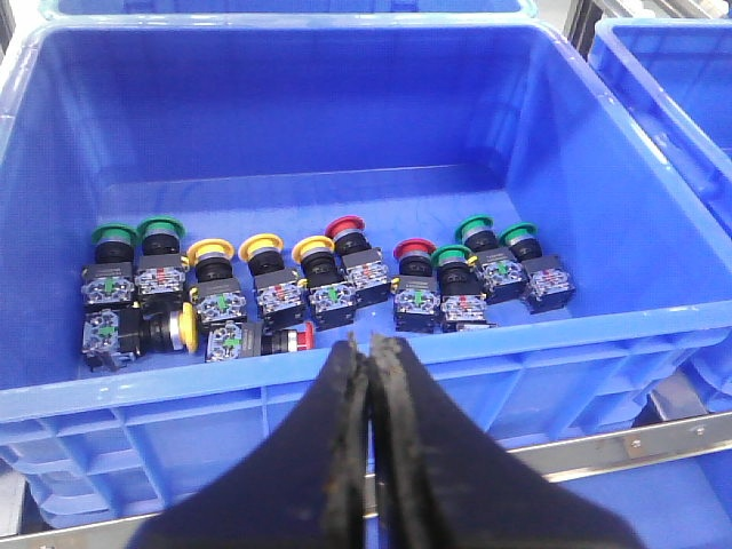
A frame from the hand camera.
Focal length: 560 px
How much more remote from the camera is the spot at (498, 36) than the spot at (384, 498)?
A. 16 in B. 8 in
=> A. 16 in
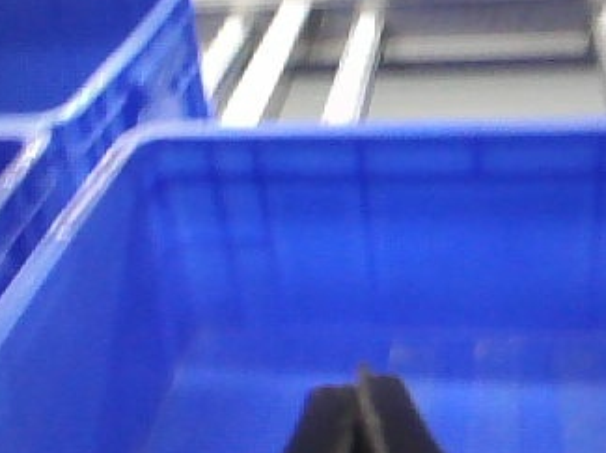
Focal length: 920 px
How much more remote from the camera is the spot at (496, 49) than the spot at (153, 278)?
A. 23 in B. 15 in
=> A. 23 in
